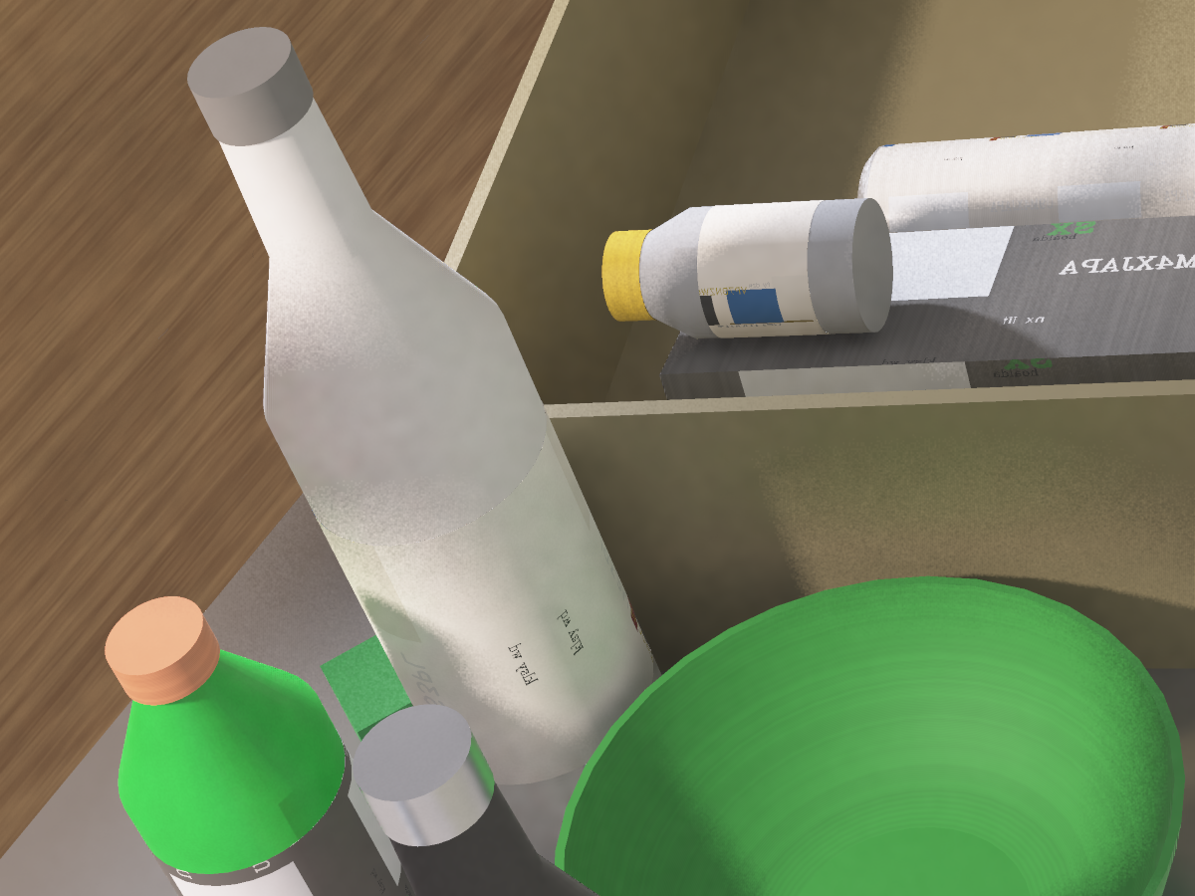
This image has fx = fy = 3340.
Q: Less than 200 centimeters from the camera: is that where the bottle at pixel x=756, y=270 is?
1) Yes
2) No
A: 1) Yes
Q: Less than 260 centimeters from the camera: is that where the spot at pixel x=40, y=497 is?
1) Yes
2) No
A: 1) Yes
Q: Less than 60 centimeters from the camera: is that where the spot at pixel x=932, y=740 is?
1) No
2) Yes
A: 1) No
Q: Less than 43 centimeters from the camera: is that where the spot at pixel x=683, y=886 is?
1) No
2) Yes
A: 1) No
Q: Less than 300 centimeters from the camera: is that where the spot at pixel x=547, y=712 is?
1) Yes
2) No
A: 1) Yes
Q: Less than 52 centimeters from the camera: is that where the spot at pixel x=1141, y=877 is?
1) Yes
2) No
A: 2) No
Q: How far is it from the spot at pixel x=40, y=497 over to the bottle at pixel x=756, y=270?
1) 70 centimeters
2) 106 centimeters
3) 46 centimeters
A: 3) 46 centimeters
